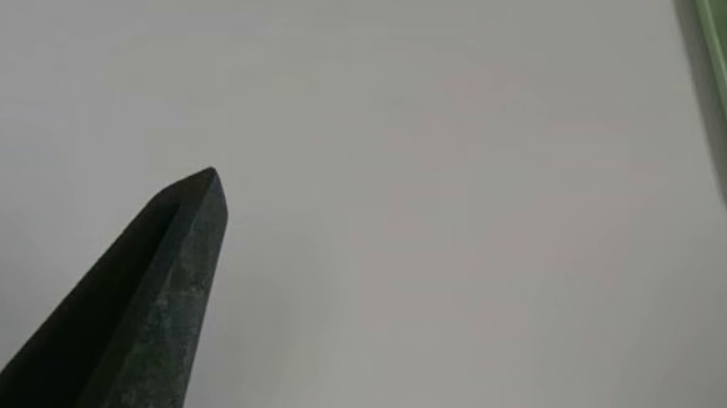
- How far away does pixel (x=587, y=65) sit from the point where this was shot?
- 0.367 m
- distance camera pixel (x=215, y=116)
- 0.368 m
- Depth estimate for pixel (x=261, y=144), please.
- 0.362 m
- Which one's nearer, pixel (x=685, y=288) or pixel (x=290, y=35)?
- pixel (x=685, y=288)
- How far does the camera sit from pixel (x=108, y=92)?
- 0.375 m
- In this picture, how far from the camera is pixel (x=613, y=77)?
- 0.364 m
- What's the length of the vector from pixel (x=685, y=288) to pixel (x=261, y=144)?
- 0.194 m
